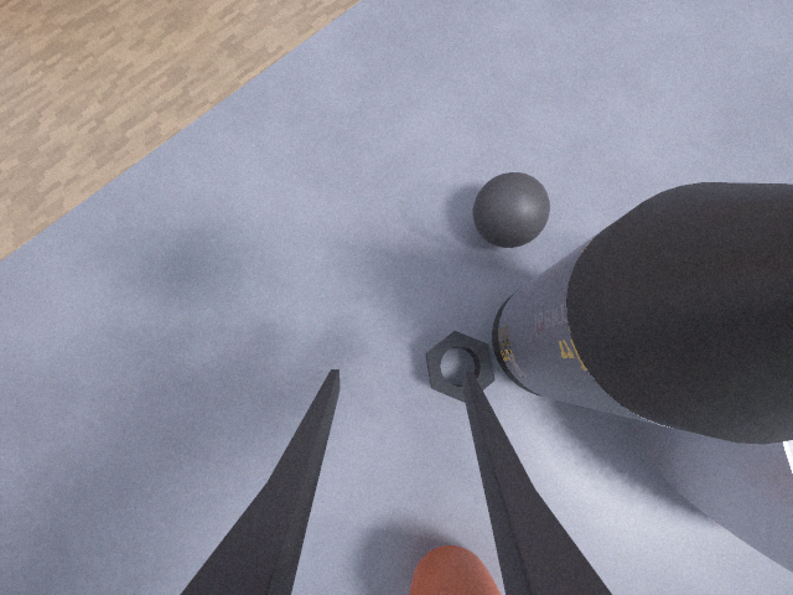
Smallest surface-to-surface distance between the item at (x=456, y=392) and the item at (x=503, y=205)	0.052 m
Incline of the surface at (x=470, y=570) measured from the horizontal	87 deg
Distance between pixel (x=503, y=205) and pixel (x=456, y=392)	0.096 m
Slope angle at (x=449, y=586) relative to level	89 deg
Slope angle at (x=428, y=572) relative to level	86 deg
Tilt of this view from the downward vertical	11 deg
